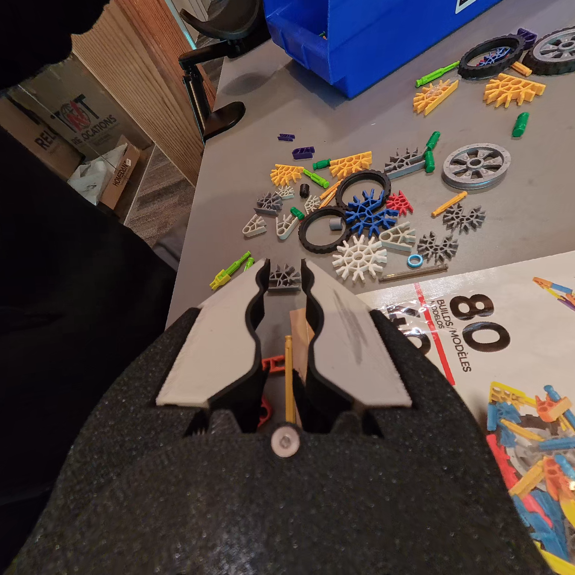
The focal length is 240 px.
What distance is there between pixel (128, 31) and pixel (171, 147) (cm)? -> It's about 23.4 centimeters.
Pixel (171, 147) is how far from the camera (cm)? -> Close to 68.4 centimeters.
Which is further into the scene, pixel (76, 528) or pixel (322, 204)? -> Pixel (322, 204), by depth.
How long would a straight line from pixel (76, 528) to pixel (322, 204) be (cm)? -> Around 21.6 centimeters.
closest to cam between pixel (358, 255) and pixel (557, 530)? -> The nearer one is pixel (557, 530).
Guess how far pixel (108, 230) is from the lens. Answer in cm. -> The depth is 25.0 centimeters.
Let me know the depth of pixel (128, 31). Answer in cm. -> Around 47.9 centimeters.
how far pixel (108, 230) from pixel (557, 530)
Answer in cm. -> I get 36.0 centimeters.
